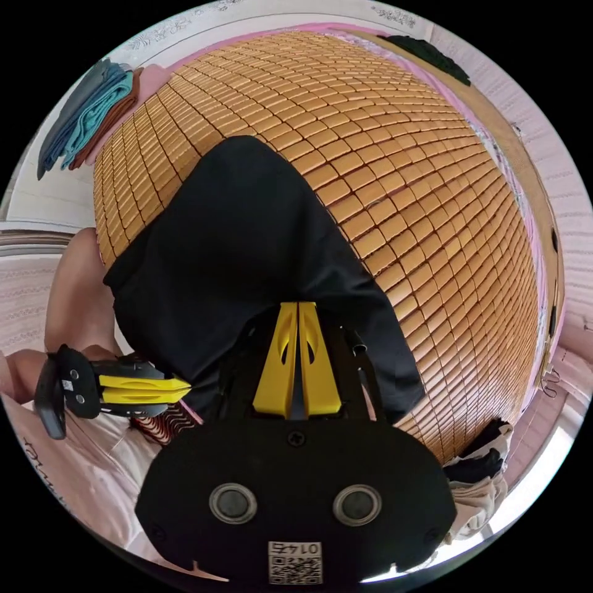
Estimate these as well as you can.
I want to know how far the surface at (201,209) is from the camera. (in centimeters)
14.0 centimeters

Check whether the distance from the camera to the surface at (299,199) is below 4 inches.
no

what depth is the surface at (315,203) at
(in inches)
5.6 inches

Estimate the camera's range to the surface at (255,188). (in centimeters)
13.7 centimeters

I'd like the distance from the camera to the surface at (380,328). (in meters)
0.161 meters

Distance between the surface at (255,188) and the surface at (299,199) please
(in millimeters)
42 millimeters

